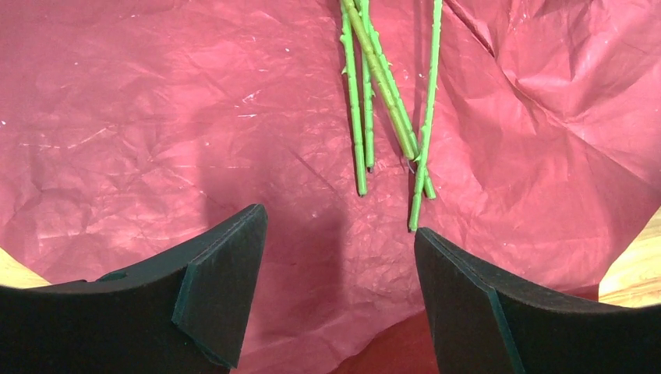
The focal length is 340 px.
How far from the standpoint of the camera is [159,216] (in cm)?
17.5

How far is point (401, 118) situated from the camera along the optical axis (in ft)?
0.661

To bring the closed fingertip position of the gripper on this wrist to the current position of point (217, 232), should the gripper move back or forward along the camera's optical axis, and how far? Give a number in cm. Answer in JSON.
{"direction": "back", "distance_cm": 3.0}

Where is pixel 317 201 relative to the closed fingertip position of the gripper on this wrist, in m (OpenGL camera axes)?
(-0.010, 0.012, -0.046)

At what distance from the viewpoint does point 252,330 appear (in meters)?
0.185

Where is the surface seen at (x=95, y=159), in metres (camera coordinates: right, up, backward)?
(-0.121, 0.016, -0.167)

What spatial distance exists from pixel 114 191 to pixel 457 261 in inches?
6.52

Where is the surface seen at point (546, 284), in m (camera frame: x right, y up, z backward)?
(0.149, -0.066, -0.237)

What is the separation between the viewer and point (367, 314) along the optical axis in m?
0.201

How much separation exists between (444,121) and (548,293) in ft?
0.511

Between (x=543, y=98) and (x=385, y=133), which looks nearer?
(x=385, y=133)

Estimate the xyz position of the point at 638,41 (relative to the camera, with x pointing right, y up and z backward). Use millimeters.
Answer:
(226, 112, -250)

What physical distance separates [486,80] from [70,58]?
240 mm

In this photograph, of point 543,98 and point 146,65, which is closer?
point 146,65

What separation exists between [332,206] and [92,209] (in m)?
0.124

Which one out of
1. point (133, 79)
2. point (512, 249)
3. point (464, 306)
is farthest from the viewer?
point (512, 249)

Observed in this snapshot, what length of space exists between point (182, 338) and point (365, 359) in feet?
0.475

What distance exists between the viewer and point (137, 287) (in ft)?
0.206

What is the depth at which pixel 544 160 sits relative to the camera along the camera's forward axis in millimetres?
236

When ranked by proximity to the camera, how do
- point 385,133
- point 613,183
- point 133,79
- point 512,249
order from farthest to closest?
point 613,183 → point 512,249 → point 385,133 → point 133,79

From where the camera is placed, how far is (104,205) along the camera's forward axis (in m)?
0.168

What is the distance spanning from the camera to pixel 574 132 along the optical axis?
244 millimetres

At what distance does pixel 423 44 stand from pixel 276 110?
102mm

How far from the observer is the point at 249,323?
0.185m

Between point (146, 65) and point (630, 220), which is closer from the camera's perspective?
point (146, 65)

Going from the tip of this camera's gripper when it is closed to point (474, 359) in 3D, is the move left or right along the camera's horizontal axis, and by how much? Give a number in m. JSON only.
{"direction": "right", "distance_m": 0.035}

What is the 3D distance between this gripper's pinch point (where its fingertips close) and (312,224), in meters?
0.047
